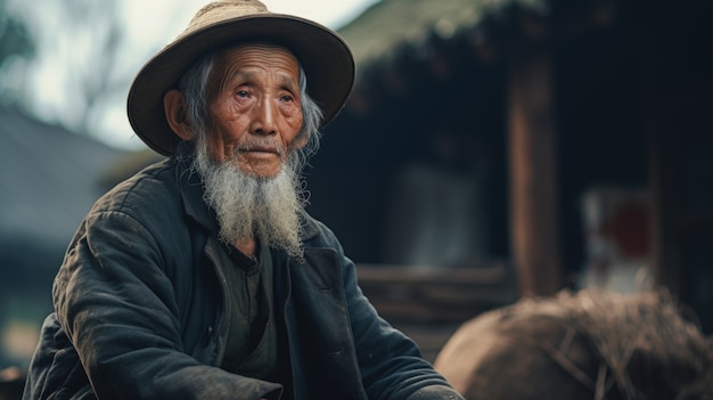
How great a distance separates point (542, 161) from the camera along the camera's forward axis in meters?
6.18

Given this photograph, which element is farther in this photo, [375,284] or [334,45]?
[375,284]

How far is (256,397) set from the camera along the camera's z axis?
2.29 m

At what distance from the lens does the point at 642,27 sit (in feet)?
22.5

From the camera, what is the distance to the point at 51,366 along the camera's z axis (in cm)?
254

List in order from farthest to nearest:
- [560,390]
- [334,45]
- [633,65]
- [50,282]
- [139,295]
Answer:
1. [50,282]
2. [633,65]
3. [560,390]
4. [334,45]
5. [139,295]

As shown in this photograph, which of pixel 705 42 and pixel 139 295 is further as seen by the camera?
pixel 705 42

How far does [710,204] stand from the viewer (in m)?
6.49

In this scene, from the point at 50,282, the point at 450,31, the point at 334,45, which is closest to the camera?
the point at 334,45

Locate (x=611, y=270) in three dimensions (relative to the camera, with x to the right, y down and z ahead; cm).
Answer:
(219, 61, 864)

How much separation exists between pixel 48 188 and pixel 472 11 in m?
18.0

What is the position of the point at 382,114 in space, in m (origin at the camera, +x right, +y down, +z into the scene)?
(0.20, -0.68, 8.00)

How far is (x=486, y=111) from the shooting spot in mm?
8367

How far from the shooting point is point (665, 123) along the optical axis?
662cm

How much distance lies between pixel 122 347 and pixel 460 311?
467 cm

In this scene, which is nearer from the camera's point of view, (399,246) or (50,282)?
(399,246)

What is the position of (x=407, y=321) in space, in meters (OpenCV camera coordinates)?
(0.35, 0.84, 6.89)

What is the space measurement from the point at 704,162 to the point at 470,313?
1818 millimetres

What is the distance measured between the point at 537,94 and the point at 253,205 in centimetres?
380

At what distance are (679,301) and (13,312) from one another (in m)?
14.6

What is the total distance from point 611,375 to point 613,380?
4cm

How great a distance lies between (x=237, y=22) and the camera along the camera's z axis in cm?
268

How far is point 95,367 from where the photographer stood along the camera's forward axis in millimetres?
2277
